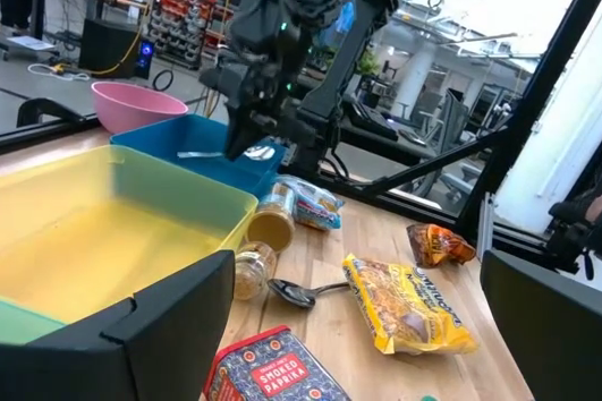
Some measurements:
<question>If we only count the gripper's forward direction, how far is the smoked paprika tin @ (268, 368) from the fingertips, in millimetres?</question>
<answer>About 93 mm along the axis.</answer>
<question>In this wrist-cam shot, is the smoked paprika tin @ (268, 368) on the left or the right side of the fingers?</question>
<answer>Left, I think.</answer>
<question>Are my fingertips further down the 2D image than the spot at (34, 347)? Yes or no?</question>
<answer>No.</answer>
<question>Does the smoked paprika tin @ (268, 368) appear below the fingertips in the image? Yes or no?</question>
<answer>Yes.</answer>
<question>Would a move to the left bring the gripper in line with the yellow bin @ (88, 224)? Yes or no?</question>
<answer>Yes.</answer>
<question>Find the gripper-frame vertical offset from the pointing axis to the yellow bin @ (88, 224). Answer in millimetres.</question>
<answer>Go 99 mm down.</answer>
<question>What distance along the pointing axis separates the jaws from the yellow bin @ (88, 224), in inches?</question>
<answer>Roughly 10.0 in.</answer>
